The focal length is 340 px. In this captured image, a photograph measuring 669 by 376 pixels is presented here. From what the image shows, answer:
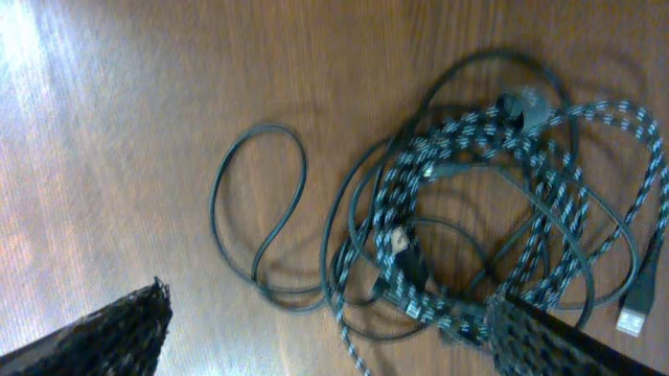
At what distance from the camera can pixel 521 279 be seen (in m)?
0.214

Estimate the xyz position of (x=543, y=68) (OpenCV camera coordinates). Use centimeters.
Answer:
(12.3, -7.1, 19.9)

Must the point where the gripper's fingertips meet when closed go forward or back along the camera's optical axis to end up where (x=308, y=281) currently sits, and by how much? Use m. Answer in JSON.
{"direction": "forward", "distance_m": 0.117}

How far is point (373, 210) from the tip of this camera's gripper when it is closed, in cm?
10.7

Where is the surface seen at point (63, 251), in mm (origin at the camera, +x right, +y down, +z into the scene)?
(-162, 37, 200)

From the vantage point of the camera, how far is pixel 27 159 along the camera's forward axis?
19.2 centimetres

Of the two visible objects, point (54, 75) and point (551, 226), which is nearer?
point (54, 75)

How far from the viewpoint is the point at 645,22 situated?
20.0 cm

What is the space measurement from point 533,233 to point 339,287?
12.6 centimetres

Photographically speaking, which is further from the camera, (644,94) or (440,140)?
(644,94)

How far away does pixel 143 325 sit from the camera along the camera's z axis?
82mm

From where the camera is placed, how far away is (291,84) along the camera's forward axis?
7.63 inches

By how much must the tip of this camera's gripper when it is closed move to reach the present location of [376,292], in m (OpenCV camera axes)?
(0.026, 0.031, 0.113)

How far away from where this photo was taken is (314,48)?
191mm

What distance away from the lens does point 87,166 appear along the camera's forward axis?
194 millimetres

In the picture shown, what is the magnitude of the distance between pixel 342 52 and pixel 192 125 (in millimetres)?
95

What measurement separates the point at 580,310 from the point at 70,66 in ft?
1.138

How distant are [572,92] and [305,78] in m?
0.161

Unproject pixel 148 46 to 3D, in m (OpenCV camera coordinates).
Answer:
(-0.103, -0.079, 0.187)

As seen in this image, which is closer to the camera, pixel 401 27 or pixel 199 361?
pixel 401 27

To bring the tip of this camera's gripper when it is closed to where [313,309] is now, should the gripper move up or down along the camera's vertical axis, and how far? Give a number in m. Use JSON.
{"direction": "down", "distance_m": 0.043}

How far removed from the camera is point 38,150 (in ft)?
0.628

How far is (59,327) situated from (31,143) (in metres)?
0.112

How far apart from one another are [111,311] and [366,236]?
0.470 feet

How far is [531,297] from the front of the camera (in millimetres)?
210
